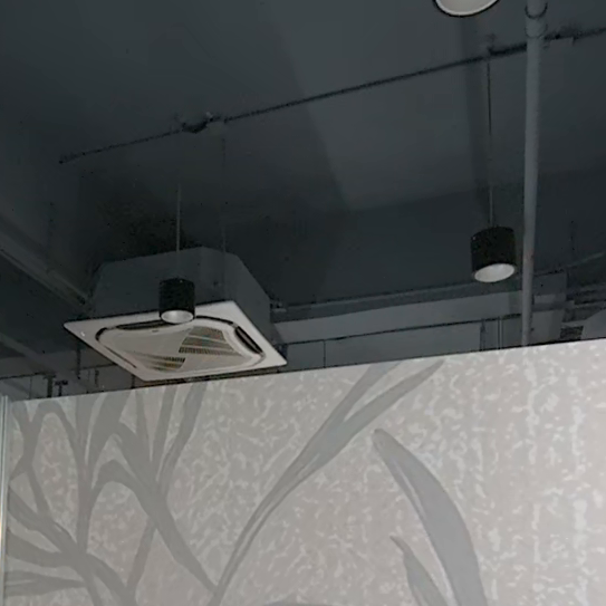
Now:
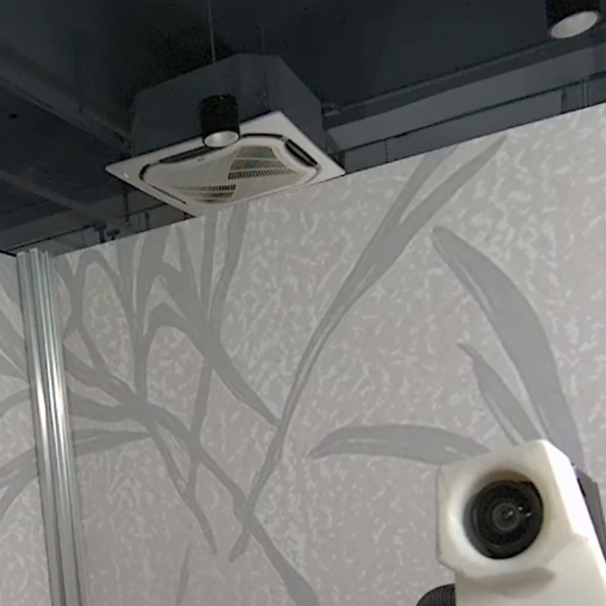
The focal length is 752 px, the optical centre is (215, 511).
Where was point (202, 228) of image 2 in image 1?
[161, 396]
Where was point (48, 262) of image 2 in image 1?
[7, 406]
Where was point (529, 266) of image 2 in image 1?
[459, 475]
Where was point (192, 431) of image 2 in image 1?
[128, 586]
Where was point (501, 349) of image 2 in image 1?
[430, 547]
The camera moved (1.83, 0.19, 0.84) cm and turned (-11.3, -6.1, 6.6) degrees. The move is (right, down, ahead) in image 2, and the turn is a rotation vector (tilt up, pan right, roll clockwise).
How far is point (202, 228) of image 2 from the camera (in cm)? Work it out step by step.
Match in image 1: (161, 396)
Lens distortion: small, but non-square pixels can throw off triangulation
Estimated depth ≈ 83.3 cm
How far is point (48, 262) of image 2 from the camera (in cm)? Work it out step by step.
Match in image 1: (7, 406)
Lens distortion: small, but non-square pixels can throw off triangulation
Estimated depth ≈ 91.3 cm
